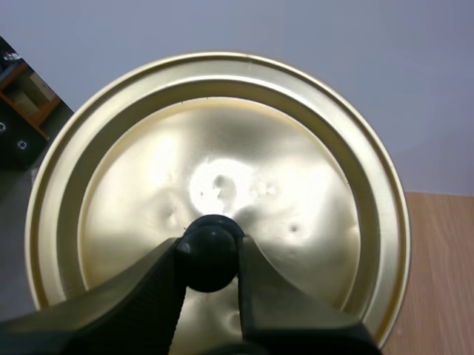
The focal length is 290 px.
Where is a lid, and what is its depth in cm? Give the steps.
Location: (235, 136)
Opposite edges: (40, 169), (406, 210)
Size in the image = √((406 - 40)² + (210 - 169)²) = 368 px
Physical size ≈ 18.6 cm
Depth = focal length × physical size / size in the image = 290 × 18.6 / 368 = 14.7 cm
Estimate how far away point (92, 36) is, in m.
0.32
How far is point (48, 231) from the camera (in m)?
0.14
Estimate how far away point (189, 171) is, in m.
0.16
